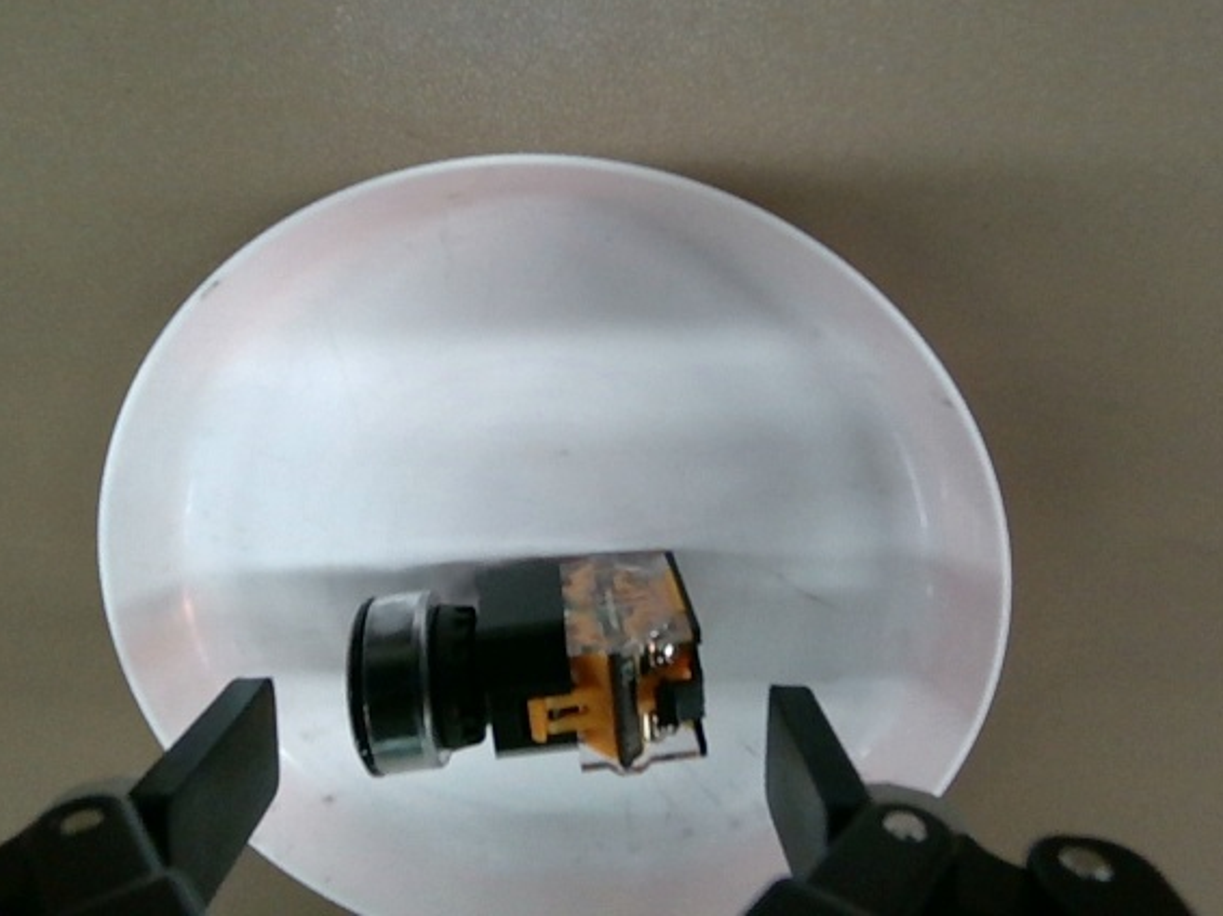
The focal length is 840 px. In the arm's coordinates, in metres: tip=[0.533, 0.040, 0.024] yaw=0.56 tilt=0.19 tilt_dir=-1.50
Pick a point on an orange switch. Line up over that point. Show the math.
Orange switch: pixel (530, 685)
Where the gripper would land: (529, 705)
Gap right in the image: about 0.002 m
Gap up in the image: about 0.008 m
Image right, in the arm's axes = (cos(yaw), sin(yaw)) = (cos(0.56), sin(0.56)) = (0.847, 0.531)
Image up, in the arm's axes = (-sin(yaw), cos(yaw)) = (-0.531, 0.847)
Move = gap right * image right + gap up * image up = 0.002 * (0.847, 0.531) + 0.008 * (-0.531, 0.847) = (-0.003, 0.008) m
Target = tip + move = (0.533, 0.040) + (-0.003, 0.008) = (0.530, 0.048) m
Length of the move = sqrt((-0.003)^2 + 0.008^2) = 0.009 m
Lined up before the move (within 0.02 m)? 0.009 < 0.02, so yes
